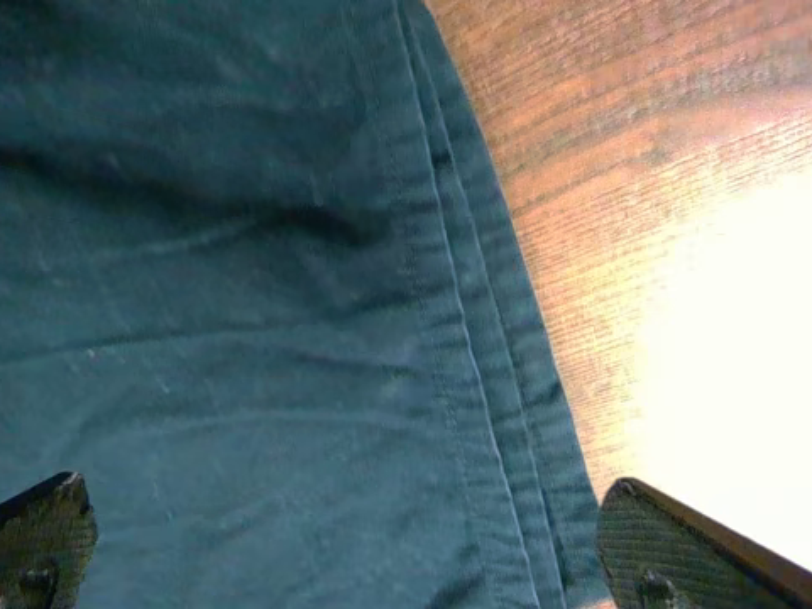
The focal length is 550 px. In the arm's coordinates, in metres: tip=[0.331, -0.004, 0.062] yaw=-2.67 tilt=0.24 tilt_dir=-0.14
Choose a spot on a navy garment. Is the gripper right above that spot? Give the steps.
Navy garment: pixel (171, 288)
Going straight down, the gripper lands at: (395, 346)
Offset right in the image ≈ -0.071 m
Offset up in the image ≈ 0.015 m
Image right, in the arm's axes = (cos(yaw), sin(yaw)) = (cos(-2.67), sin(-2.67)) = (-0.891, -0.454)
Image up, in the arm's axes = (-sin(yaw), cos(yaw)) = (0.454, -0.891)
Move = offset right × image right + offset up × image up = -0.071 × (-0.891, -0.454) + 0.015 × (0.454, -0.891) = (0.070, 0.019) m
New position = tip + move = (0.331, -0.004) + (0.070, 0.019) = (0.401, 0.015) m
Length of the move = √(0.070² + 0.019²) = 0.073 m
Lined up (within 0.02 m)? 0.073 ≥ 0.02, so no
